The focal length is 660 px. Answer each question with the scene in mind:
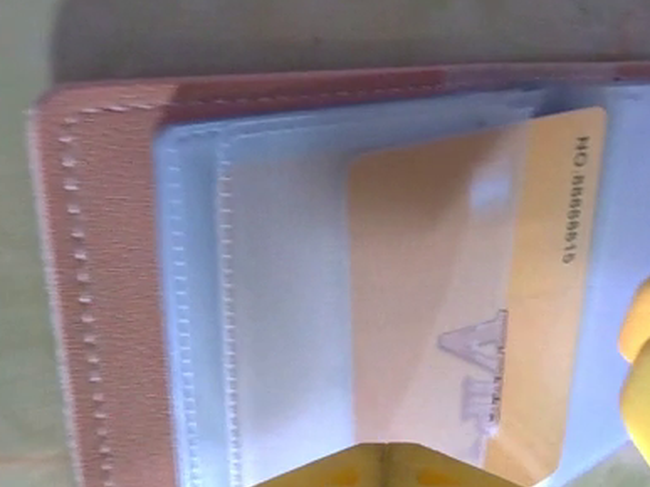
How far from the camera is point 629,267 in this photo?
148 mm

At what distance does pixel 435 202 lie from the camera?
0.354ft

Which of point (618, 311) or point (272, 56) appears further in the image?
point (618, 311)

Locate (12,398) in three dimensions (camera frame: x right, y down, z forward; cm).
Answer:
(-4.1, 2.0, 9.0)

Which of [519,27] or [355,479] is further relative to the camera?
[519,27]

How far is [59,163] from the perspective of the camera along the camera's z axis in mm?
82

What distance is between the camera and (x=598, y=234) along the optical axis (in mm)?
137

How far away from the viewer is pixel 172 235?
0.089 m

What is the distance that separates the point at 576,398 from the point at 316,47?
0.361 ft

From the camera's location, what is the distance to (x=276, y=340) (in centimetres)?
10.2

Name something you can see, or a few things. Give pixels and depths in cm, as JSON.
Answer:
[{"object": "yellow card", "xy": [487, 284], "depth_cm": 12.1}, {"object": "card holder", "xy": [262, 266], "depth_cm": 9.6}]

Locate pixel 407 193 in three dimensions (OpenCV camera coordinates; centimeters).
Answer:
(1.3, -0.8, 10.4)

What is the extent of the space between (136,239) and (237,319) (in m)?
0.019

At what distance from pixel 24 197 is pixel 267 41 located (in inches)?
1.44

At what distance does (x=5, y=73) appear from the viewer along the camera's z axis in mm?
76

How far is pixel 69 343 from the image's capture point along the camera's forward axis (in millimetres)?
91

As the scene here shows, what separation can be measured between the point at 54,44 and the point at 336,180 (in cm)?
4.1
